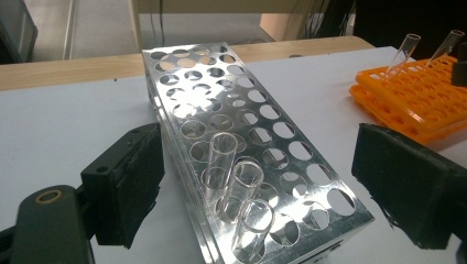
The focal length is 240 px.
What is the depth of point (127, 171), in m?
0.07
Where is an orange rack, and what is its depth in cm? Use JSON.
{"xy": [414, 101], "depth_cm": 30.9}
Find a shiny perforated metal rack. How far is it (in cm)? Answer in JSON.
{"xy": [209, 98], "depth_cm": 21.6}
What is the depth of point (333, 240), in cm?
14.0
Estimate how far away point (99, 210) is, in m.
0.07
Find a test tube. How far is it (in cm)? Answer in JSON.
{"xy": [247, 173], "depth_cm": 11.9}
